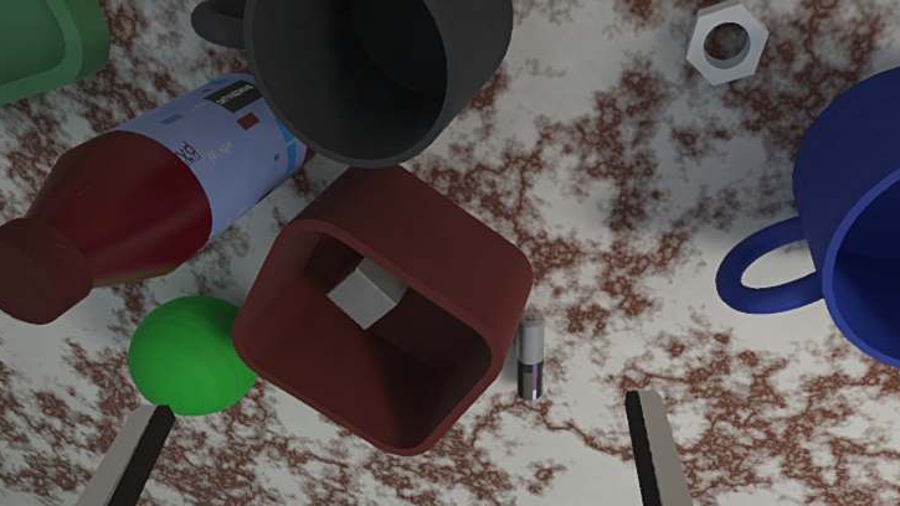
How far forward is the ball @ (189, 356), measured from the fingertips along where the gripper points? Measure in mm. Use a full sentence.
Measured along the approach axis, the fingertips are short of the ball @ (189, 356) by 158 mm.
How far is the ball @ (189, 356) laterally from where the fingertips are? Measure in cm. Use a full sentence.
The left/right displacement of the ball @ (189, 356) relative to the tool tip is 14.3 cm left.
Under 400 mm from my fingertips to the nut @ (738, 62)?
Yes
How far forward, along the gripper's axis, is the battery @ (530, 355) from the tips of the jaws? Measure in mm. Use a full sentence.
The along-axis distance from the fingertips to the battery @ (530, 355) works out to 159 mm.
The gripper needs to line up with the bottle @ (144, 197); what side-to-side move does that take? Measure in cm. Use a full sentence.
Measured sideways from the fingers, the position of the bottle @ (144, 197) is 9.8 cm left.
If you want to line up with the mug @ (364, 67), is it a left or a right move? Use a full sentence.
The mug @ (364, 67) is positioned to the gripper's left.
